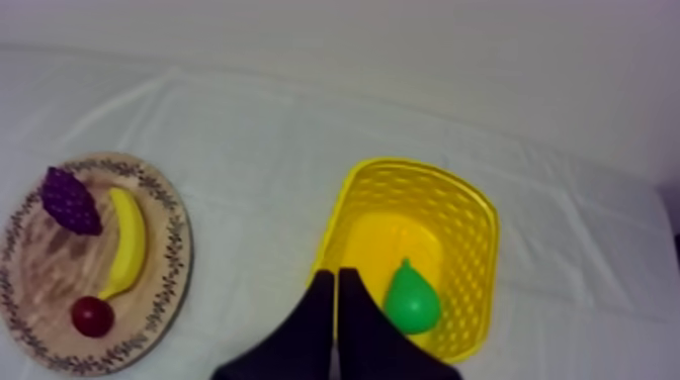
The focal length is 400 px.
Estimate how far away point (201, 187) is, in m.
0.486
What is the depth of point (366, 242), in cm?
48.2
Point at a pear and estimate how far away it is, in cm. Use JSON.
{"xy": [412, 300], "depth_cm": 40.9}
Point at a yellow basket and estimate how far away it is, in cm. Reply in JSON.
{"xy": [477, 217], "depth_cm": 43.9}
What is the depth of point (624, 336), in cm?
46.2
